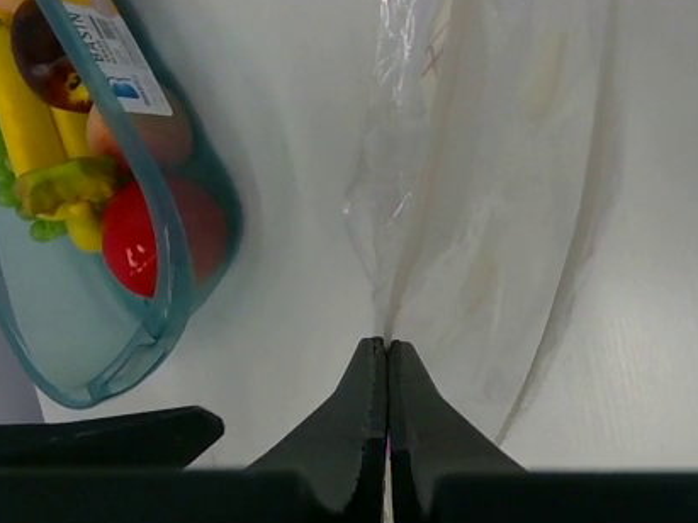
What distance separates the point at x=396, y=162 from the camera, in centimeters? 36.7
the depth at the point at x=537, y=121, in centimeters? 31.2
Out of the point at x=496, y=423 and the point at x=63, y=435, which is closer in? point at x=63, y=435
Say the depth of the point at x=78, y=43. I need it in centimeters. 39.4
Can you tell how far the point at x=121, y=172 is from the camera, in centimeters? 43.4
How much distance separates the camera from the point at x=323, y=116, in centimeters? 39.6
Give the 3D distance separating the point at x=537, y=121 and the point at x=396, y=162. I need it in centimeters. 8.5
